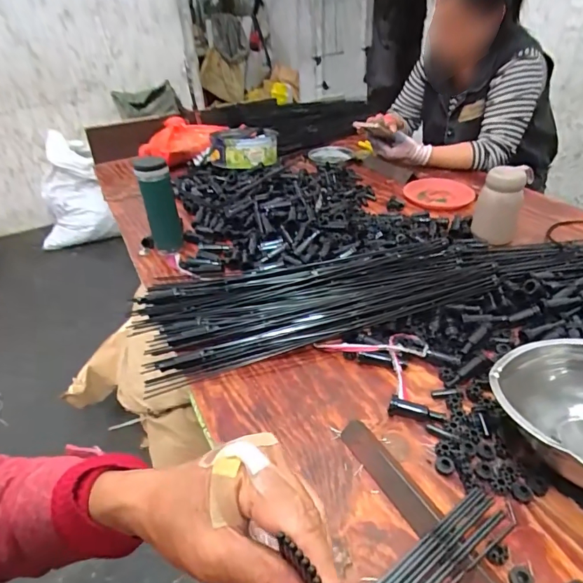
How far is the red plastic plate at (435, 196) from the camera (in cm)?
104.8
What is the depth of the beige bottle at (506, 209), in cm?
86.6
